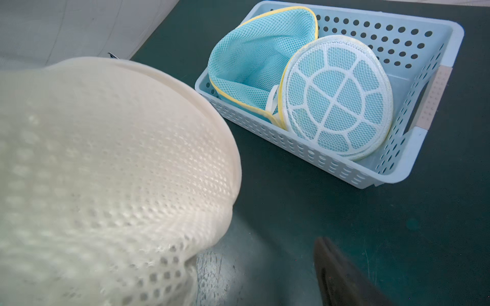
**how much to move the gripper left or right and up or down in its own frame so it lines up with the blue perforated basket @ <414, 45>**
right: 239 millimetres, up: 103 millimetres

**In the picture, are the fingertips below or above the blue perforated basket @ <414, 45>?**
below

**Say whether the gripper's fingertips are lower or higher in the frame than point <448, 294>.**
higher

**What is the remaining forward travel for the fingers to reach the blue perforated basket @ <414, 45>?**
230 millimetres

